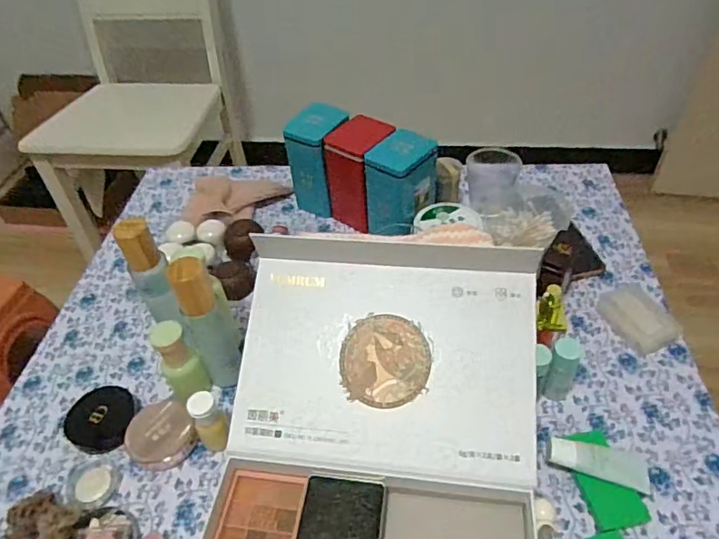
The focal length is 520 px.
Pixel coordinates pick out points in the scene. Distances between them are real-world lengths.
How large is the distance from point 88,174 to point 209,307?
3.772 feet

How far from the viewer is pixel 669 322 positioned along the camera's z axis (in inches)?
24.46

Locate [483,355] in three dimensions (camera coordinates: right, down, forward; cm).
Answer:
(11.9, 8.2, 50.1)

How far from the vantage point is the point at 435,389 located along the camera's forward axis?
1.621ft

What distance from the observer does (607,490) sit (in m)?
0.482

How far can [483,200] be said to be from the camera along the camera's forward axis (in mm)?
726

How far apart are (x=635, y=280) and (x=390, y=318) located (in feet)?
1.209

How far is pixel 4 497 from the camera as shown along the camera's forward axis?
1.716 ft

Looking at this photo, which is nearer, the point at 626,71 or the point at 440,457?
the point at 440,457

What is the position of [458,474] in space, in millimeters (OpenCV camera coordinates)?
(89, 184, 470)

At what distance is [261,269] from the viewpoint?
551 millimetres

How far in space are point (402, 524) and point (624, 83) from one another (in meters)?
1.841

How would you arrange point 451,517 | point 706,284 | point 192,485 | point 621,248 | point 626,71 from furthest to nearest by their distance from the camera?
1. point 626,71
2. point 706,284
3. point 621,248
4. point 192,485
5. point 451,517

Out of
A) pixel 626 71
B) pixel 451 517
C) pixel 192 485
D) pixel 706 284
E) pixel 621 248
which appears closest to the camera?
pixel 451 517

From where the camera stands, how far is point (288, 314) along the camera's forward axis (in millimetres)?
532

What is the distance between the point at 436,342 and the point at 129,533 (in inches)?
13.02

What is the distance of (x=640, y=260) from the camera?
2.321ft

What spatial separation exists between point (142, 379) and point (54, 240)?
1.616 meters

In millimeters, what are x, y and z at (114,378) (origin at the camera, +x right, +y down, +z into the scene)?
(-289, 129, 617)

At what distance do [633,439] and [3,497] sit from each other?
2.089 ft

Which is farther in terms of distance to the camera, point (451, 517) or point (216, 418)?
point (216, 418)

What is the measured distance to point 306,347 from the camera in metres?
0.522

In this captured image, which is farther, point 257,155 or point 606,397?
point 257,155
